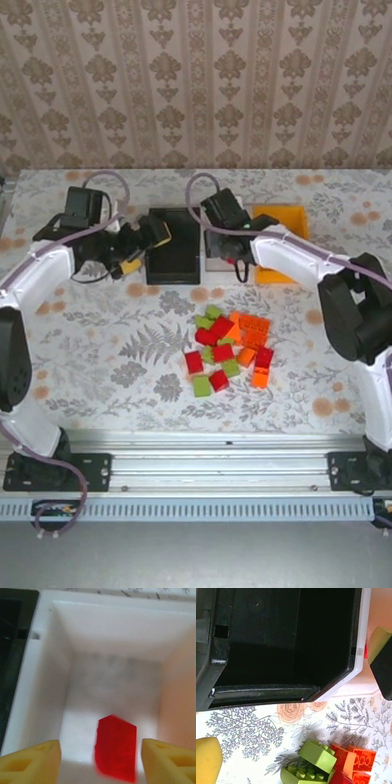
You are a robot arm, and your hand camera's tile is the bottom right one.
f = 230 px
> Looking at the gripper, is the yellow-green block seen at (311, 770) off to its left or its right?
Left
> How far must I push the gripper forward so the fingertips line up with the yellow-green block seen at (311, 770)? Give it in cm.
11.5 centimetres
